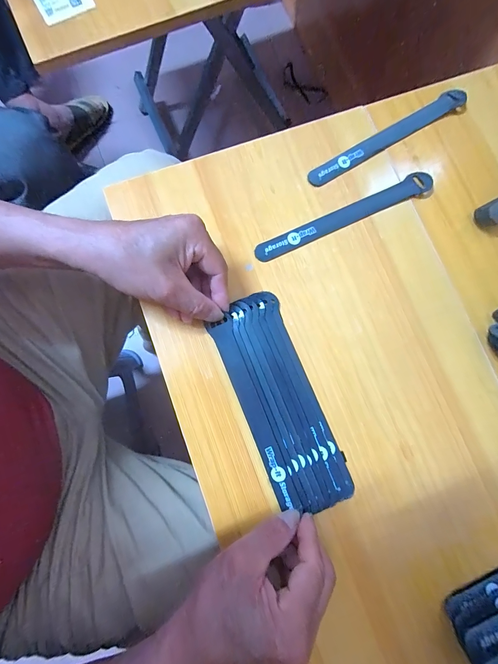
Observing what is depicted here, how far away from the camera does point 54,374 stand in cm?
38.4

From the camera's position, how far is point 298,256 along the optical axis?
1.018ft

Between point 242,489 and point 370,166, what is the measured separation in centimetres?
35.3

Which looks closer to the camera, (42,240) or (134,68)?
(42,240)

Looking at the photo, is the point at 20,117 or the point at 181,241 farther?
the point at 20,117

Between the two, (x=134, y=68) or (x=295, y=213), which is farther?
(x=134, y=68)

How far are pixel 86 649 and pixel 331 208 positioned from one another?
1.634ft

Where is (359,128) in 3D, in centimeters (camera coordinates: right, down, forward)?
(12.0, -22.1, 33.1)

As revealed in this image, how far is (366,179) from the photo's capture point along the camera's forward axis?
12.86 inches

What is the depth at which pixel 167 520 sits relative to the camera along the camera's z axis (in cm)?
32.7

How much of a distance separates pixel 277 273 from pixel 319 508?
0.220 m

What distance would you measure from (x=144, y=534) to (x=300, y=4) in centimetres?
128.7

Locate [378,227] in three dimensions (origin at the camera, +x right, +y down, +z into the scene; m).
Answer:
(0.132, -0.107, 0.313)

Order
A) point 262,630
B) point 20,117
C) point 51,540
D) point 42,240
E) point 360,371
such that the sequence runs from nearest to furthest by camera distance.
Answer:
point 262,630 → point 42,240 → point 360,371 → point 51,540 → point 20,117

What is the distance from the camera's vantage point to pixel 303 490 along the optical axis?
0.883ft

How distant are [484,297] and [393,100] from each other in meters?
0.237

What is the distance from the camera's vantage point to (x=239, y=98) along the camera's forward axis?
93.3 centimetres

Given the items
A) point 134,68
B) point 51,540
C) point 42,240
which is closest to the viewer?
point 42,240

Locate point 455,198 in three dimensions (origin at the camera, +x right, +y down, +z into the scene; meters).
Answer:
(0.224, -0.145, 0.331)

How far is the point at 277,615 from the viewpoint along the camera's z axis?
0.640ft

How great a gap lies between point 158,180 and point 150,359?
525mm

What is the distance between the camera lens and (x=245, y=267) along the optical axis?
306 mm

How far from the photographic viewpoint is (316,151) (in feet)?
1.071
